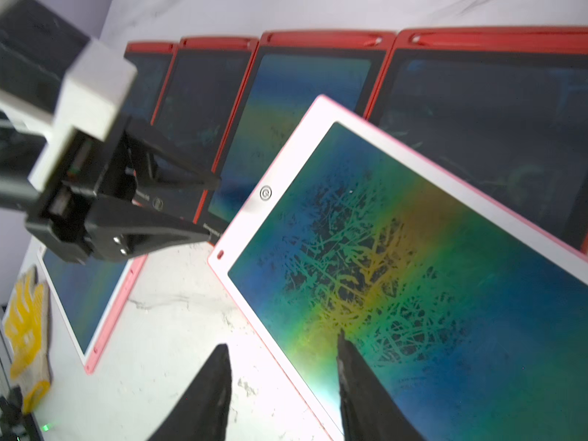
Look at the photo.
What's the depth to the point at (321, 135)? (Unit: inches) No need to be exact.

9 inches

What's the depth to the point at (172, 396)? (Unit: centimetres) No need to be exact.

26 centimetres

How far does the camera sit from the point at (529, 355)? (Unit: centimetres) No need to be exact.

15 centimetres

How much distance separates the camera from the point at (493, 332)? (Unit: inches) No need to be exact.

6 inches

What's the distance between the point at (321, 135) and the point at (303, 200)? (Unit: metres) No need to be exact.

0.06 metres

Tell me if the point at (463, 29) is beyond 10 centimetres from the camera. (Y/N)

Y

